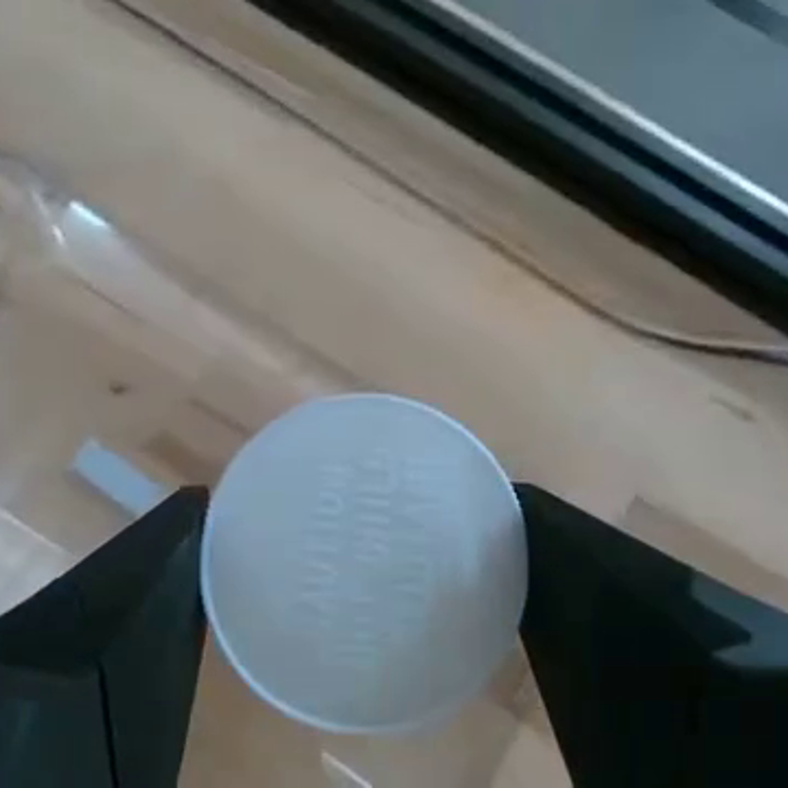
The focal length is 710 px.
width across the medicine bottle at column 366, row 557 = 4 centimeters.
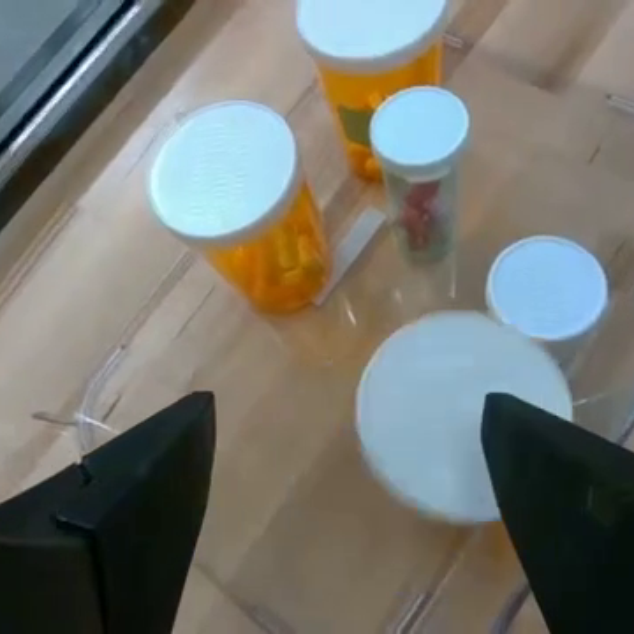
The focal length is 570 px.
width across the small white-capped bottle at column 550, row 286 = 3 centimeters.
